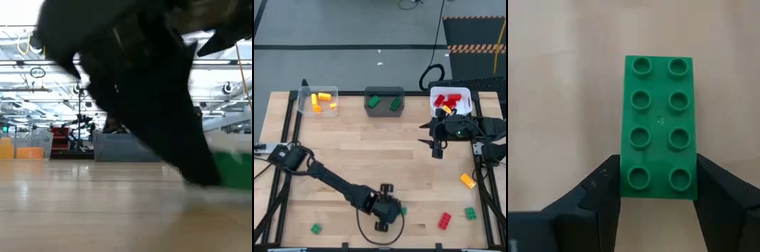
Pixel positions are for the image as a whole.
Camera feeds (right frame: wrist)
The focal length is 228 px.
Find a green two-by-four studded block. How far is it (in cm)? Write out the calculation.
Position in the image: (659, 126)
Endpoints: (658, 56), (658, 197)
Apparent size = 197 - 56 = 141 px
Real size ≈ 5.9 cm
Distance from the camera = focal length * real size / apparent size = 228 * 5.9 / 141 = 9.5 cm
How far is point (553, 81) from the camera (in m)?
0.13
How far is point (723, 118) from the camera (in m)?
0.12
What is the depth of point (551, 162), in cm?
12.3
